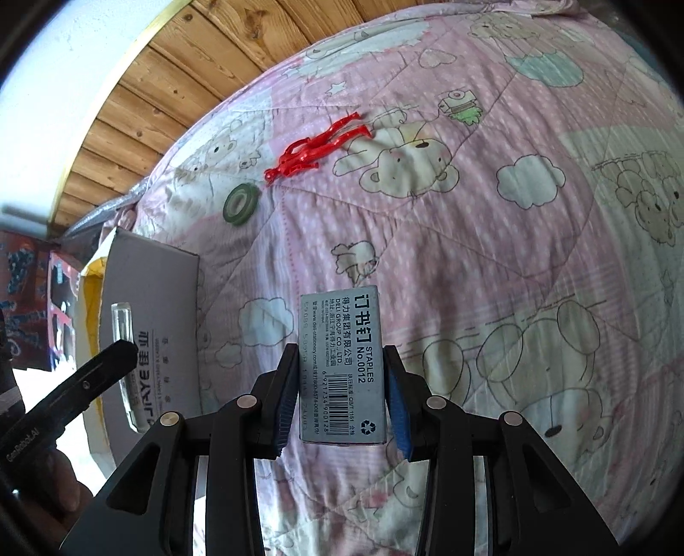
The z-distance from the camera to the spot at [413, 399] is 8.0 centimeters.
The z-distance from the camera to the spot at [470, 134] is 17.5 centimeters.
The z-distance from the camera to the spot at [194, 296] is 28.0 centimeters.
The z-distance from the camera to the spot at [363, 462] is 16.6 centimeters.
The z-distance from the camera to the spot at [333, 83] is 25.8 centimeters.
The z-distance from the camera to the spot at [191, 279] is 28.0 centimeters.
